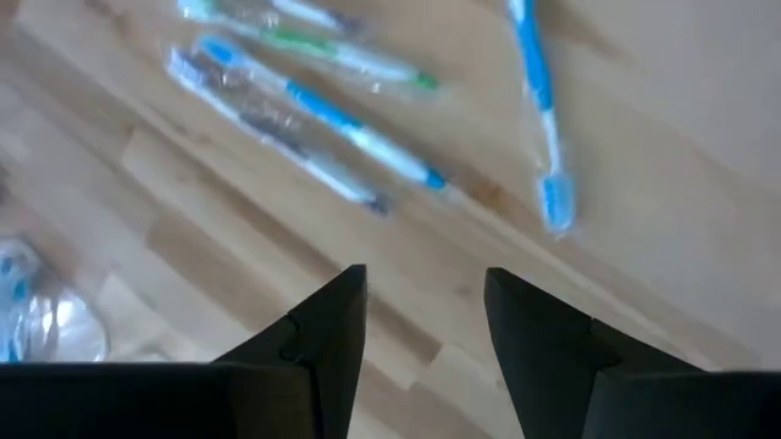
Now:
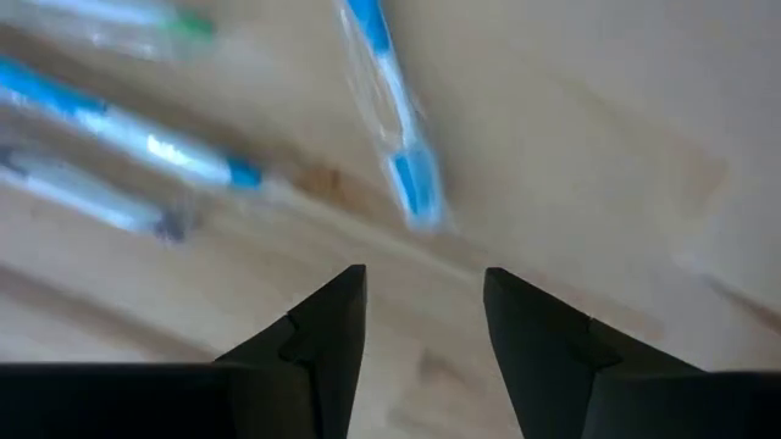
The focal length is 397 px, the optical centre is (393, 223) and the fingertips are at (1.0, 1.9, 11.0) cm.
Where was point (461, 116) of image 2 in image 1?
[598, 158]
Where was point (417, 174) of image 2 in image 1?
[558, 194]
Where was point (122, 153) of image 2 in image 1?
[362, 153]
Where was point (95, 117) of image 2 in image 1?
[352, 129]
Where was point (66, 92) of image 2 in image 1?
[341, 113]
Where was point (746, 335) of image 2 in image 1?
out of view
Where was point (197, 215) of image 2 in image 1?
[397, 200]
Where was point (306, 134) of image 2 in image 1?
[482, 160]
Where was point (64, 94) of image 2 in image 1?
[340, 114]
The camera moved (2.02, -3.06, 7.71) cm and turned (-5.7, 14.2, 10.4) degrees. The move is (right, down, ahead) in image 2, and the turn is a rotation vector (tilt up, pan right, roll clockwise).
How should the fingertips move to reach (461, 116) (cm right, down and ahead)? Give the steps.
Match in image 1: (598, 158)
Lens distortion: small, but the point shifts too little to triangulate reliably
Depth by eye ≈ 16.0 cm
Right of the camera = (x − centre x) × depth ÷ focal length = (461 − 393) × 16.0 ÷ 397 = 2.7 cm
Down from the camera = (y − centre y) × depth ÷ focal length = (116 − 223) × 16.0 ÷ 397 = -4.3 cm
From the fingertips = (right, down, depth) − fingertips = (2.7, -4.3, 16.0) − (1.0, 1.9, 11.0) = (1.7, -6.2, 5.0) cm
Between the fingers? no
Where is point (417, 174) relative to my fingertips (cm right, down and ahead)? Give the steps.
Match in image 1: (558, 194)
Lens distortion: small
With the camera's turn undone = (558, 194) rotated by (5.7, -14.2, -10.4) degrees = (443, 138)
Parallax in y = 138 − 174 = -36 px
Pixels from centre = 138 − 223 = -85 px
Depth = (focal length × move down − pixels from centre × move ahead) ÷ parallax = (397 × (-3.06) − (-85) × 7.71) ÷ (-36) = (-1214.82 − (-655.35)) ÷ (-36) = -559.47 ÷ (-36) = 15.5 cm
Right of the camera = (x − centre x) × depth ÷ focal length = (417 − 393) × 15.5 ÷ 397 = 0.9 cm
Down from the camera = (y − centre y) × depth ÷ focal length = (174 − 223) × 15.5 ÷ 397 = -1.9 cm
From the fingertips = (right, down, depth) − fingertips = (0.9, -1.9, 15.5) − (1.0, 1.9, 11.0) = (-0.1, -3.8, 4.5) cm
Between the fingers? no
